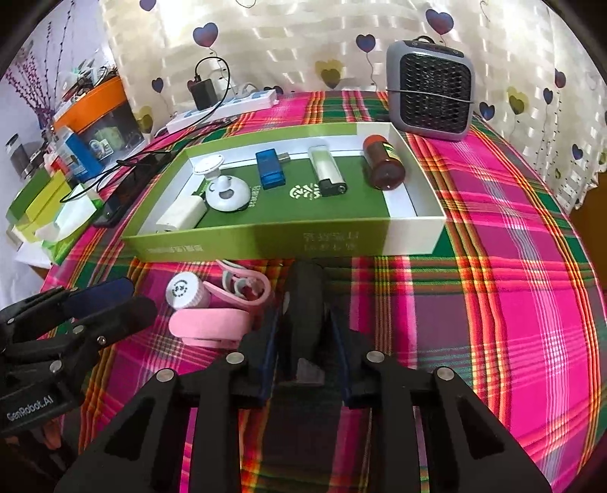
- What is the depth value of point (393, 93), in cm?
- About 21.9 centimetres from the camera.
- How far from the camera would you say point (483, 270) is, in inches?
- The camera is 5.0 inches from point (483, 270).
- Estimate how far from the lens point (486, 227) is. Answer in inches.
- It's 5.9 inches away.
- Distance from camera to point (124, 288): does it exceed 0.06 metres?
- Yes
